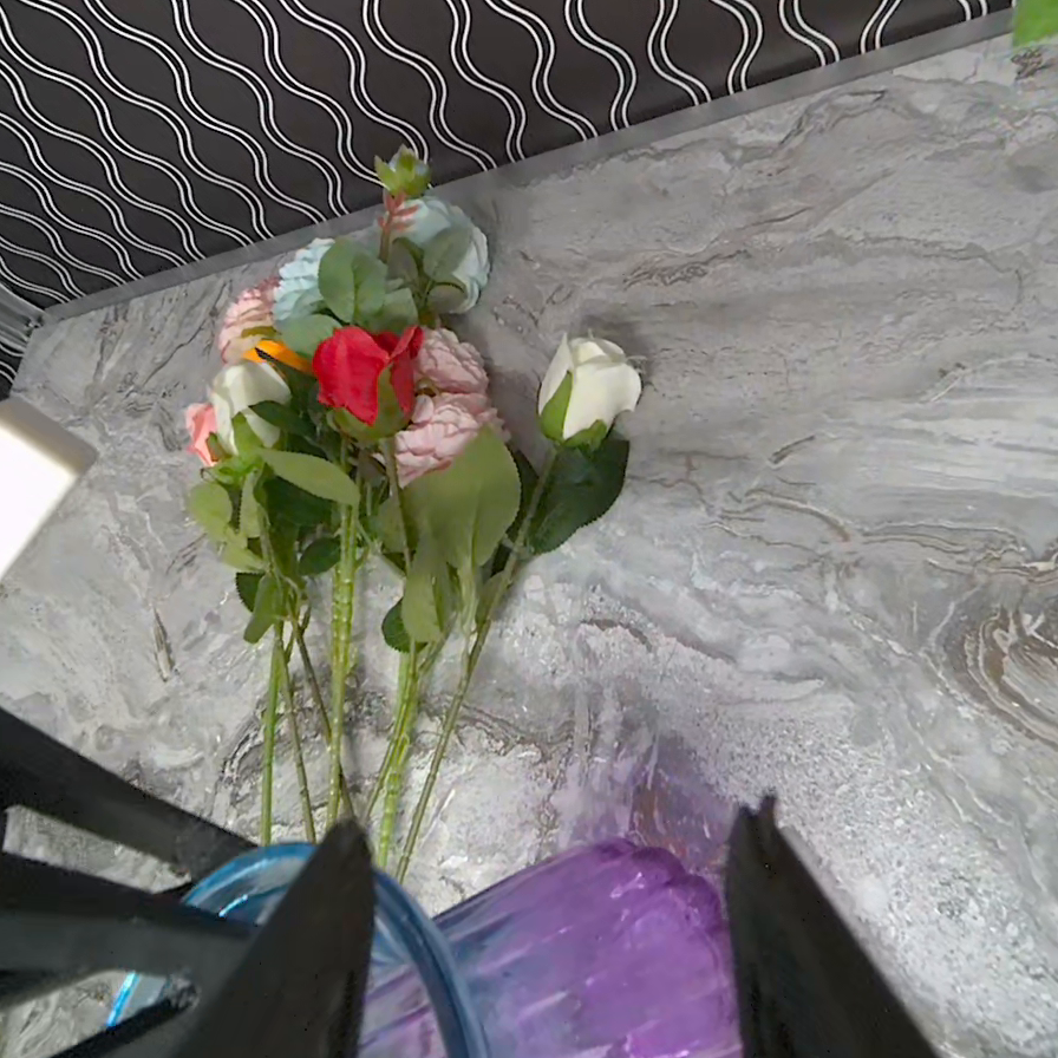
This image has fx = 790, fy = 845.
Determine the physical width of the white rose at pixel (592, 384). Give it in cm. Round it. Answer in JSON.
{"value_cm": 5}
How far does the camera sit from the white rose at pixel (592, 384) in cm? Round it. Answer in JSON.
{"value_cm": 40}
